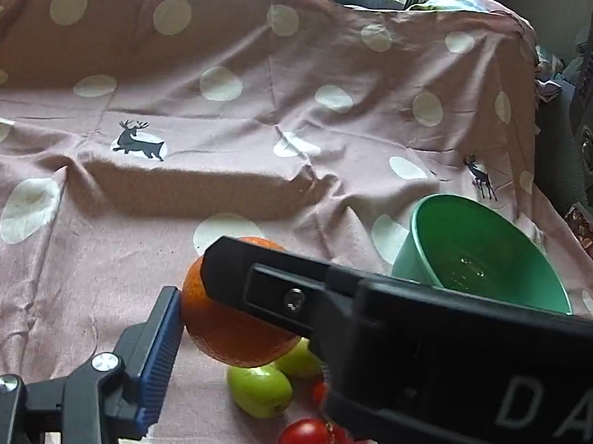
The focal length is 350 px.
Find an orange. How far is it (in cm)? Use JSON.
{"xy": [229, 335], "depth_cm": 9.9}
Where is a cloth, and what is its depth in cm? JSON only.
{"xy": [5, 235], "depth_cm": 23.6}
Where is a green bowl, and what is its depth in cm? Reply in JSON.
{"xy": [460, 245], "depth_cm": 34.1}
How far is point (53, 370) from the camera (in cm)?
18.1
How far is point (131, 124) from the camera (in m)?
0.42
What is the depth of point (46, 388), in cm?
6.9
